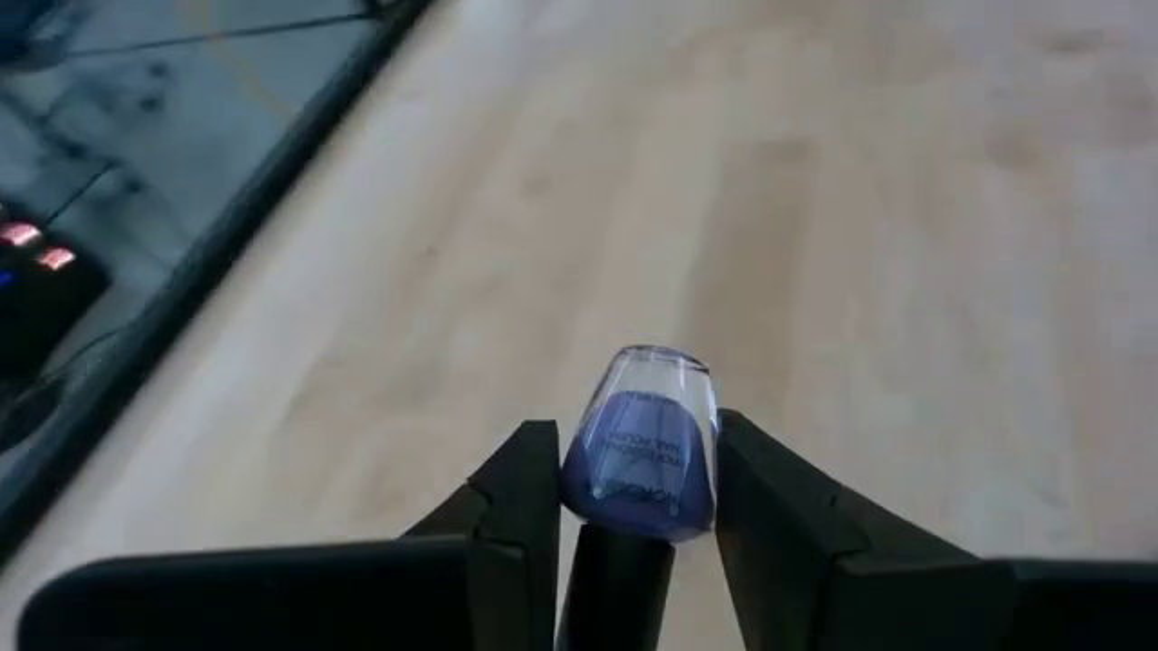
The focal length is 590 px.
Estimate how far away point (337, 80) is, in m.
0.464
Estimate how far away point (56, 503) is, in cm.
30.2
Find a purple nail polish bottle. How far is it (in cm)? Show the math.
Position in the image: (641, 454)
Opposite edges: (573, 441), (714, 445)
Size in pixels = √((714 - 573)² + (445 - 441)²) = 141 px
Actual size ≈ 2.2 cm
Depth = focal length · actual size / size in pixels = 590 · 2.2 / 141 = 9.2 cm
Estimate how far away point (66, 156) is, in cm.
259.7
